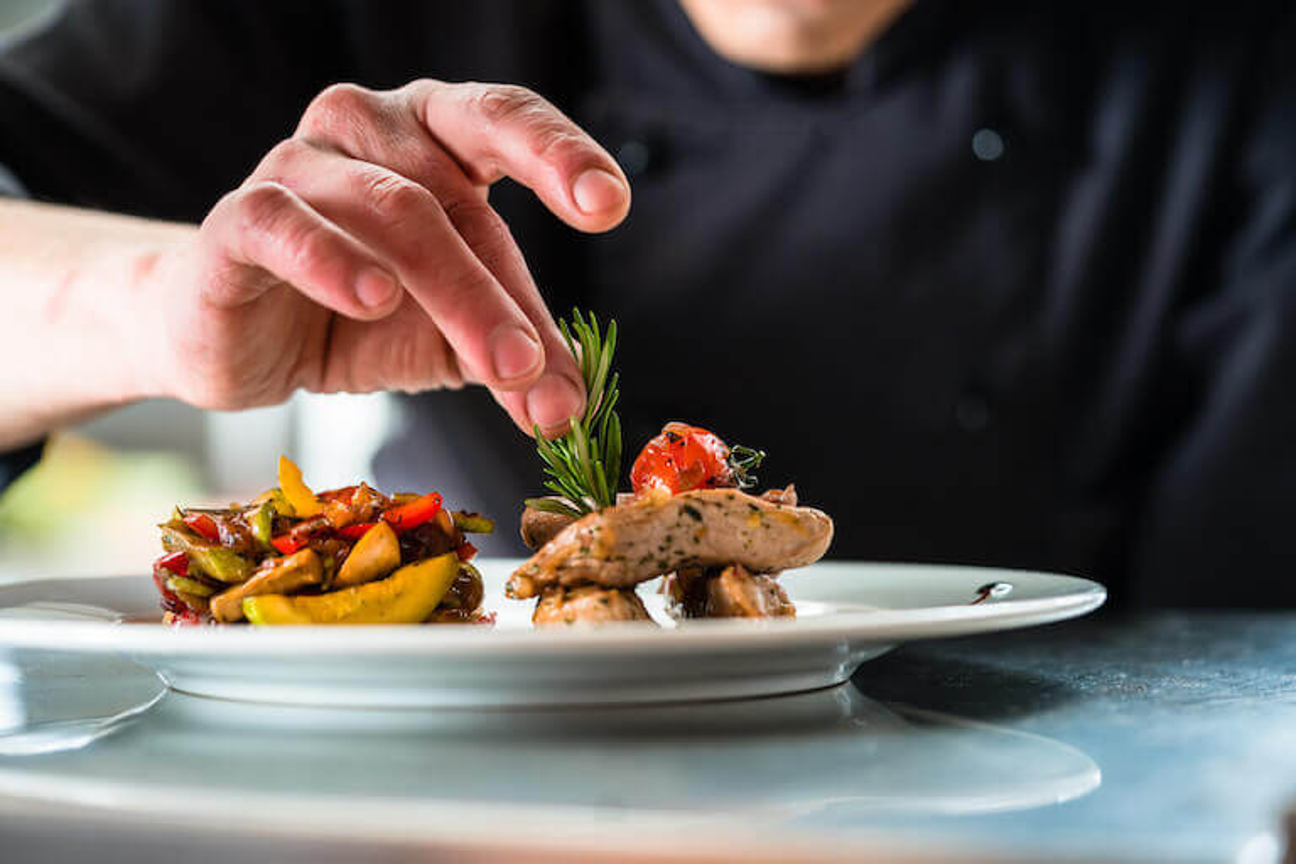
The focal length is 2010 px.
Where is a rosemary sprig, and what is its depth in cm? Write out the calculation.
Location: (588, 434)
Opposite edges: (576, 517), (598, 319)
Apparent size = √((598 − 576)² + (517 − 319)²) = 199 px
Physical size ≈ 5.3 cm
Distance from the camera = focal length × physical size / apparent size = 2010 × 5.3 / 199 = 53.5 cm
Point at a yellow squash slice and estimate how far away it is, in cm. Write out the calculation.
Location: (365, 599)
Opposite edges: (248, 620), (453, 581)
Apparent size = √((453 − 248)² + (620 − 581)²) = 209 px
Physical size ≈ 4.8 cm
Distance from the camera = focal length × physical size / apparent size = 2010 × 4.8 / 209 = 46.2 cm
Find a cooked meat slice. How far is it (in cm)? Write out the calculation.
Location: (674, 540)
Opposite edges: (515, 571), (829, 520)
Apparent size = √((829 − 515)² + (571 − 520)²) = 318 px
Physical size ≈ 7.2 cm
Distance from the camera = focal length × physical size / apparent size = 2010 × 7.2 / 318 = 45.5 cm
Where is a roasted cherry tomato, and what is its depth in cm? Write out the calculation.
Location: (682, 461)
Opposite edges: (630, 469), (728, 456)
Apparent size = √((728 − 630)² + (469 − 456)²) = 99 px
Physical size ≈ 2.7 cm
Distance from the camera = focal length × physical size / apparent size = 2010 × 2.7 / 99 = 54.8 cm
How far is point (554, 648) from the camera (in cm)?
38.4
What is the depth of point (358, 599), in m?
0.463
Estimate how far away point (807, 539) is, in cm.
47.2
